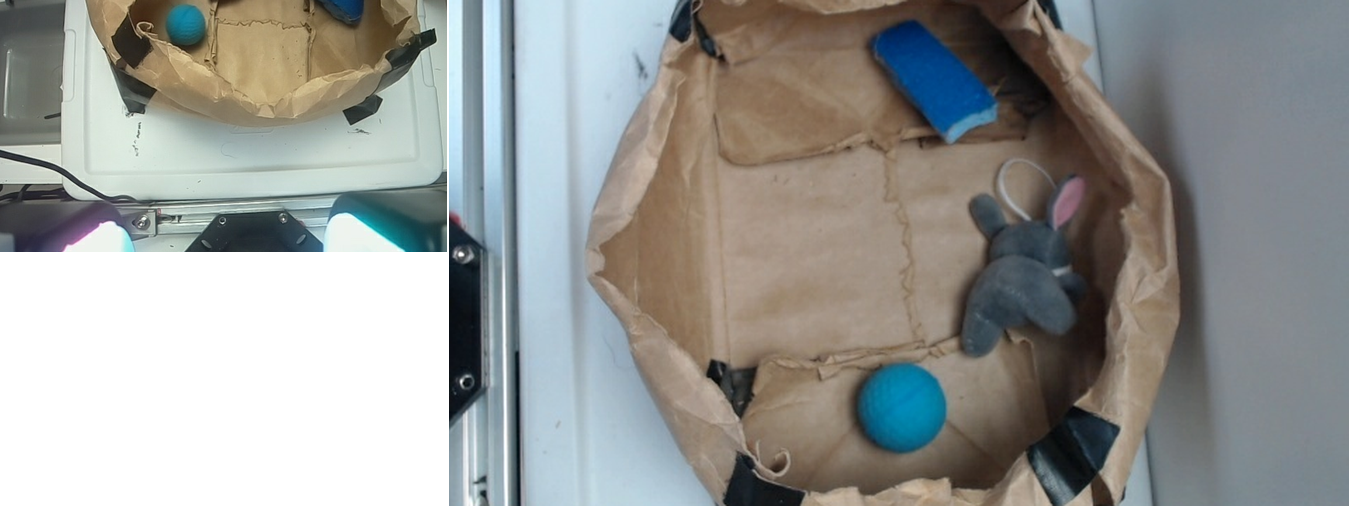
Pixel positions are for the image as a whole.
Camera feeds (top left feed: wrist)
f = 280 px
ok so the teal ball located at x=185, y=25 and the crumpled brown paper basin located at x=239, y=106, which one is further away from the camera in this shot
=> The teal ball.
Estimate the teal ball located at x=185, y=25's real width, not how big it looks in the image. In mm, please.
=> Approx. 42mm.
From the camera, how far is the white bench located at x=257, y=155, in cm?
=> Approx. 29.0cm.
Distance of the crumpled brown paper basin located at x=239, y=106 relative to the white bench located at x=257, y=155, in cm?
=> Approx. 13.4cm.
